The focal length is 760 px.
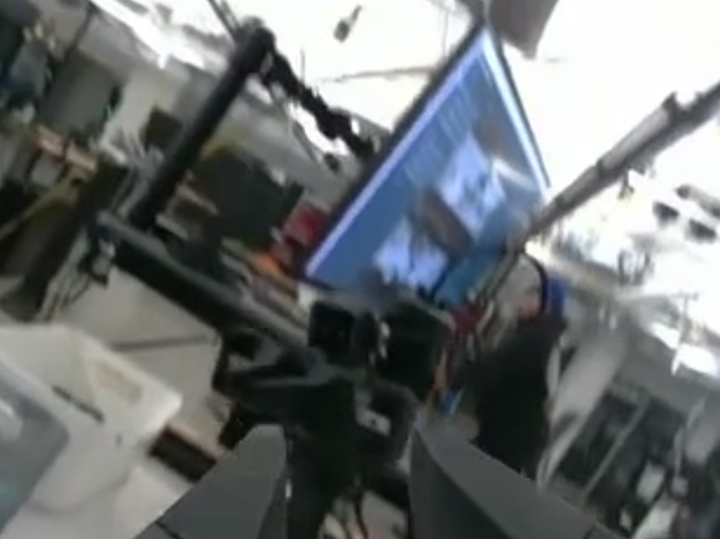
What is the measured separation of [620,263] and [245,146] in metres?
2.295

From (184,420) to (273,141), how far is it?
8.105ft

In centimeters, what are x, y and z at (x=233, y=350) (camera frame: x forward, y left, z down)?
(65.2, 11.1, 7.1)

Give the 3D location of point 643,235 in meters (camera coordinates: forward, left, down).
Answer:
(4.361, -1.540, -0.176)

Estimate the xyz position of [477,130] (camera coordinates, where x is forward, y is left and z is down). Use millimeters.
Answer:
(1179, -171, -206)

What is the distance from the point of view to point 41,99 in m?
4.446

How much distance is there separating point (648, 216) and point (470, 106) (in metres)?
3.547

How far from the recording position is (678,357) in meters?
4.322

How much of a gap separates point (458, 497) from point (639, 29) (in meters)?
3.861

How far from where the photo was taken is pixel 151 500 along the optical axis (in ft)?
2.111

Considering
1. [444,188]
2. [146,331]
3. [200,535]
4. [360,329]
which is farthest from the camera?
[146,331]

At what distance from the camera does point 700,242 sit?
429.8 cm

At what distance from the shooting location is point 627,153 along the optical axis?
3981 millimetres

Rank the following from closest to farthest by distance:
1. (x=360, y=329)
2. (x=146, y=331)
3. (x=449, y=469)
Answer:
(x=449, y=469) < (x=360, y=329) < (x=146, y=331)

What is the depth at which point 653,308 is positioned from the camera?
435.0 centimetres

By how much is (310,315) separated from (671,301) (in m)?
4.091

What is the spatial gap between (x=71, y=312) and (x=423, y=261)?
3194 millimetres

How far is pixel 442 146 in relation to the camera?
1.119m

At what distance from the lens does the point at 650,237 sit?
435.3cm

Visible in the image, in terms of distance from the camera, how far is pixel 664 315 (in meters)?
4.345

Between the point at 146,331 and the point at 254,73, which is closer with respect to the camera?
the point at 254,73

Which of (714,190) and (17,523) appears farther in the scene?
(714,190)

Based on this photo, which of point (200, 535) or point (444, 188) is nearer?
point (200, 535)
